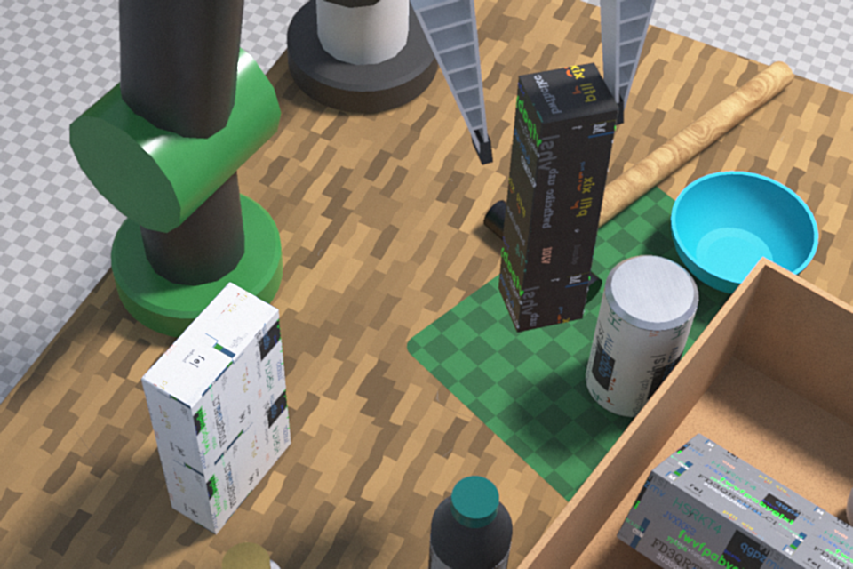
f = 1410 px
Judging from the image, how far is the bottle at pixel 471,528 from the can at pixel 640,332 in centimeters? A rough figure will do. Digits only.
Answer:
20
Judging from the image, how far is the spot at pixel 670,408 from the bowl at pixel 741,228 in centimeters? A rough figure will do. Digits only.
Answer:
25
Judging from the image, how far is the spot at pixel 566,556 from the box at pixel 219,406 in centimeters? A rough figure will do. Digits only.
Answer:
26
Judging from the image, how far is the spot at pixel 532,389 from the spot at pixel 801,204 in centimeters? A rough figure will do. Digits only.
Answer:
27
